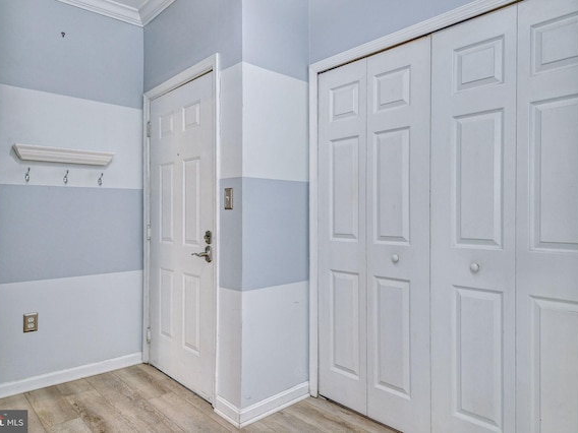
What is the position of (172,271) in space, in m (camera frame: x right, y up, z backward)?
(-0.79, -0.37, -2.73)

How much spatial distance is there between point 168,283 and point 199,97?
4.13 ft

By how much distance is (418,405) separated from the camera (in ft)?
6.41

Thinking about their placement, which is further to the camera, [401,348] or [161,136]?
[161,136]

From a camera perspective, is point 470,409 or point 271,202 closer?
point 470,409

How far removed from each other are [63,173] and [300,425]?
2.13m

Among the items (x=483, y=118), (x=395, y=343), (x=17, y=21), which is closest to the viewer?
(x=483, y=118)

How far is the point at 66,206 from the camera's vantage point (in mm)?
2671

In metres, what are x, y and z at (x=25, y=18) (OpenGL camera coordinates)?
(-1.66, 1.25, -2.53)

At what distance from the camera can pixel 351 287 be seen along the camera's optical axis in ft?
7.39

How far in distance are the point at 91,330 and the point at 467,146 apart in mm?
2590

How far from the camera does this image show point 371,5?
2116mm

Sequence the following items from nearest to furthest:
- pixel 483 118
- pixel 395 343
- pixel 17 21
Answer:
pixel 483 118
pixel 395 343
pixel 17 21

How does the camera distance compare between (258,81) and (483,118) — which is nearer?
(483,118)

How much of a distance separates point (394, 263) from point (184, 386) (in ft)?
5.10

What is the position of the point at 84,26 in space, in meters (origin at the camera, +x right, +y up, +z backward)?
(-1.39, 1.30, -2.75)

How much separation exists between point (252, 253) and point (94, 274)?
1.31 metres

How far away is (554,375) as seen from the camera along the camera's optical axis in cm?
156

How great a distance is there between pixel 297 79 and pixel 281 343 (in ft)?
5.06

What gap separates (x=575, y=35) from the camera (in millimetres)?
1505

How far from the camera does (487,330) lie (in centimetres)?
174

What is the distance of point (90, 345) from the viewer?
276 centimetres

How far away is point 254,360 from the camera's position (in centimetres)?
219
